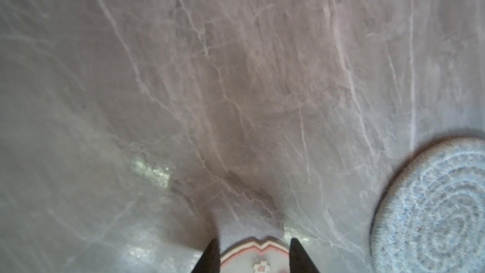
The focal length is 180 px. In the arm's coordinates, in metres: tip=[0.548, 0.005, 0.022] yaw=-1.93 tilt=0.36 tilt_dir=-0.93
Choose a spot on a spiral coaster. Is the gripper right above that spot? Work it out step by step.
Spiral coaster: pixel (444, 213)
Going straight down, the gripper lands at: (254, 242)
Offset right in the image ≈ 0.119 m
Offset up in the image ≈ 0.006 m
Image right, in the arm's axes = (cos(yaw), sin(yaw)) = (cos(-1.93), sin(-1.93)) = (-0.352, -0.936)
Image up, in the arm's axes = (-sin(yaw), cos(yaw)) = (0.936, -0.352)
Move = offset right · image right + offset up · image up = 0.119 · (-0.352, -0.936) + 0.006 · (0.936, -0.352) = (-0.036, -0.113) m
Goal = tip + move = (0.548, 0.005) + (-0.036, -0.113) = (0.512, -0.108) m
Distance to move = √((-0.036)² + (-0.113)²) = 0.119 m
Lined up (within 0.02 m)? 0.119 ≥ 0.02, so no
